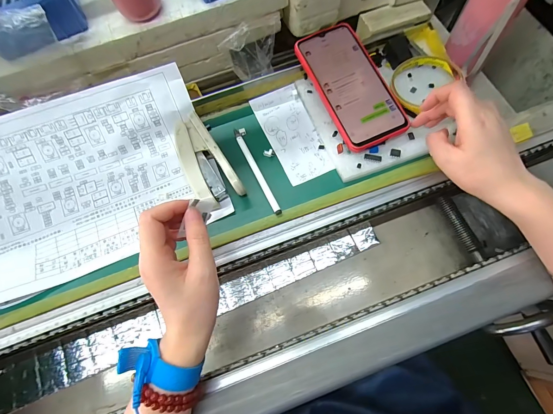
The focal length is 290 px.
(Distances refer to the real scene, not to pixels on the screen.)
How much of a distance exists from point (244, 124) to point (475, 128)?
25.0 centimetres

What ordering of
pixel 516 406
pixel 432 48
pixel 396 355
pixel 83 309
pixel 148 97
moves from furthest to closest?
1. pixel 516 406
2. pixel 432 48
3. pixel 148 97
4. pixel 83 309
5. pixel 396 355

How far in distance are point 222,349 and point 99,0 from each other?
1.710ft

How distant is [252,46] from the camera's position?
1.438 ft

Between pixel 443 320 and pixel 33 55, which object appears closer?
pixel 443 320

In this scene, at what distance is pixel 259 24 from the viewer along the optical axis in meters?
0.437

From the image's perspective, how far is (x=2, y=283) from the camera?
310 millimetres

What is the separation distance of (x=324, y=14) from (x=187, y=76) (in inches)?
9.48

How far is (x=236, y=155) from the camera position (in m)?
0.356

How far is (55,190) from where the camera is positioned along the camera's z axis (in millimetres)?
346

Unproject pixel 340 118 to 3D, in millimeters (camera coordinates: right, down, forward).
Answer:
(75, -103, 339)

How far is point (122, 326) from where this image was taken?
39.7cm

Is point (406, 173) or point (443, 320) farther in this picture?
point (406, 173)

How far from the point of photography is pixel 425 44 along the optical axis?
0.390m

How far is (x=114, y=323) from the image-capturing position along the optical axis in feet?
1.311

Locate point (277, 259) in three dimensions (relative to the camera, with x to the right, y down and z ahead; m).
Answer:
(0.001, 0.076, 0.419)

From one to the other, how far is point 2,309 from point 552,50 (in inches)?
33.60

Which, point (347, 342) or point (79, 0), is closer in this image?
point (347, 342)

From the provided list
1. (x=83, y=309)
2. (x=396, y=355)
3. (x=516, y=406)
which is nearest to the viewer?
(x=396, y=355)

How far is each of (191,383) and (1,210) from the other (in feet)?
0.960

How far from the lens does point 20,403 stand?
37.5 centimetres

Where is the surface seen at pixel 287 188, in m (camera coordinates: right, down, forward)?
(0.013, -0.022, 0.341)

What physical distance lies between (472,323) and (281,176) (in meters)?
0.247
